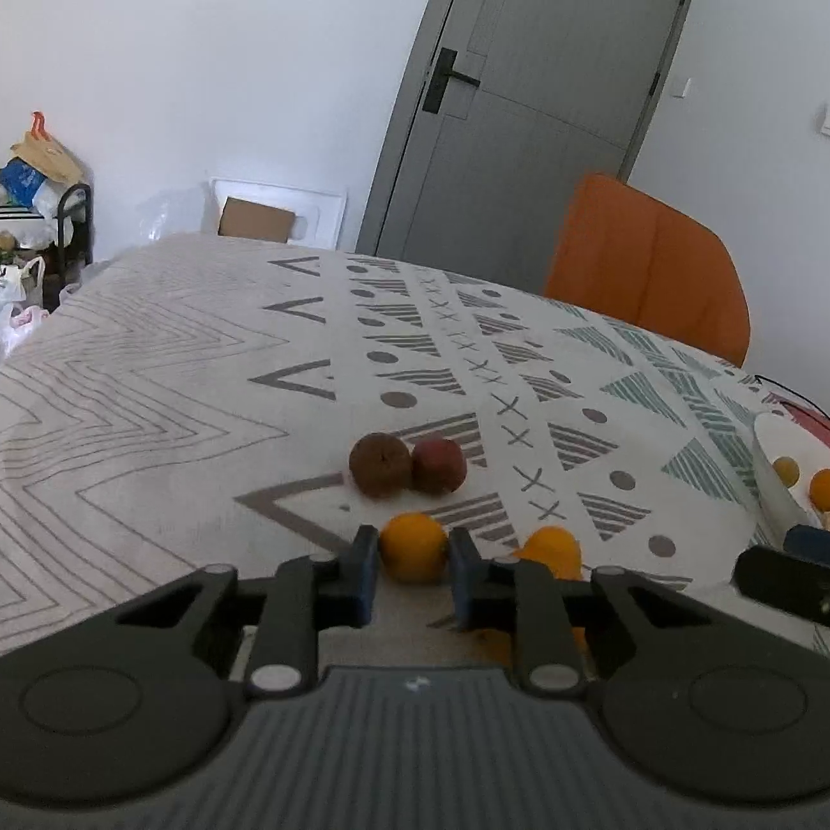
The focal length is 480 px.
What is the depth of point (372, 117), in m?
1.28
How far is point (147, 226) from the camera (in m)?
1.22
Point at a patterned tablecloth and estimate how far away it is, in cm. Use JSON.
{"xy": [166, 384], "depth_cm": 20.8}
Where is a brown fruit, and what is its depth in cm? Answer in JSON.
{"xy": [380, 463], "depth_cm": 18.7}
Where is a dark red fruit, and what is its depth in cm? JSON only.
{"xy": [438, 465], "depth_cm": 19.7}
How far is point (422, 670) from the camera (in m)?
0.06
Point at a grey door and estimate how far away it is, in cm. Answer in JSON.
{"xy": [523, 128], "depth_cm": 135.5}
